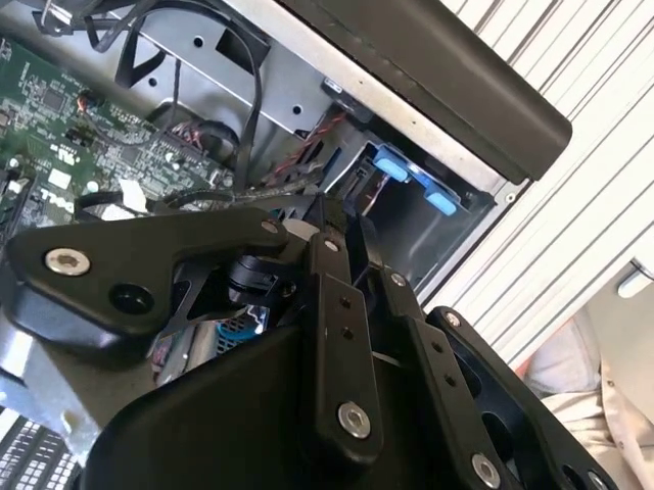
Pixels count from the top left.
(1) I'd like to know the distance between the point at [469, 282] and the point at [44, 274]. (Unit: inches) Reply in plain English.
Solution: From the point at [469, 282] to the point at [44, 274] it is 16.0 in.
(2) Q: distance between the point at [230, 412] and the point at [561, 348] in inches? Reply in plain English.
Solution: The straight-line distance between the point at [230, 412] and the point at [561, 348] is 31.1 in.
(3) Does the camera see the point at [582, 353] at a greater distance than the point at [44, 274]?
Solution: yep
(4) distance from camera to the point at [295, 272] in inches? Reply in plain English.
Solution: The depth of the point at [295, 272] is 4.3 in.
(5) How far back is the point at [561, 348] relative to the point at [635, 253], as seen by the camera in inches? Reply in plain English.
Solution: The point at [561, 348] is farther from the camera than the point at [635, 253] by 10.9 in.
(6) Estimate the camera's range to the point at [469, 282]. (Unit: inches) Reply in plain English.
Solution: The scene depth at the point at [469, 282] is 16.5 in.
